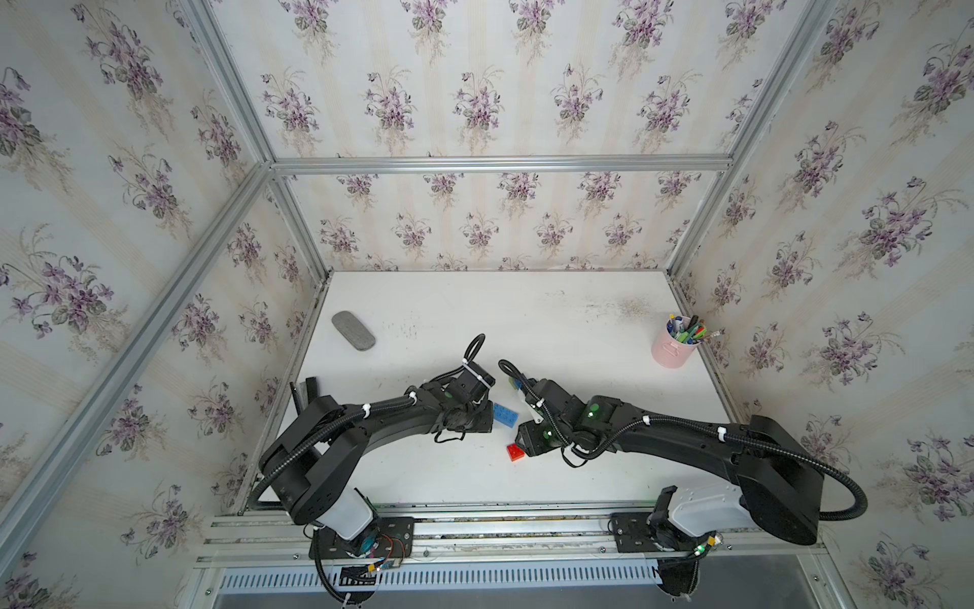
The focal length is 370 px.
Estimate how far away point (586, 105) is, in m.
0.89
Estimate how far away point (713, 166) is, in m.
0.98
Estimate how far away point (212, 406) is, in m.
0.77
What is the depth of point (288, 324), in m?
1.06
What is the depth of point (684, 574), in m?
0.71
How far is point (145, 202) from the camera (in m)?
0.62
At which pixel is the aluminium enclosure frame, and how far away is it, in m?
(93, 417), 0.504 m
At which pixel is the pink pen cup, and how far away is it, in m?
(668, 351), 0.945 m
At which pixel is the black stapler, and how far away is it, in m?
(305, 393), 0.914 m
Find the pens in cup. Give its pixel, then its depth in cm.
(680, 328), 96.3 cm
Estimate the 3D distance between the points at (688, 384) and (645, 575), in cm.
46.9
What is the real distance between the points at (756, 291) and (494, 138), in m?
0.77
